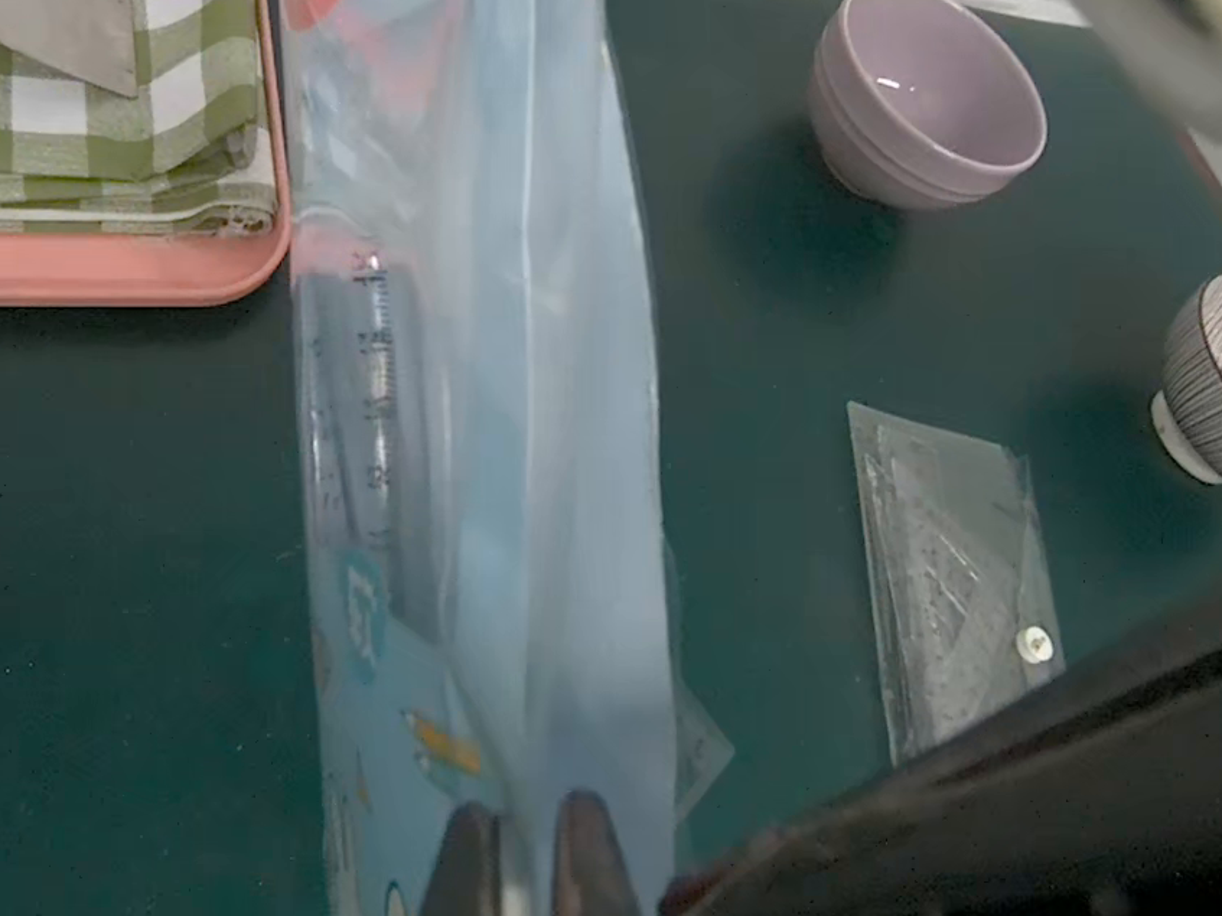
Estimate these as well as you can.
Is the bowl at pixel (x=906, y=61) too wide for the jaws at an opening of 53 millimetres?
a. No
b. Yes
b. Yes
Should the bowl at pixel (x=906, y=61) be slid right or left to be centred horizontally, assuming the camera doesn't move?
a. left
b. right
a. left
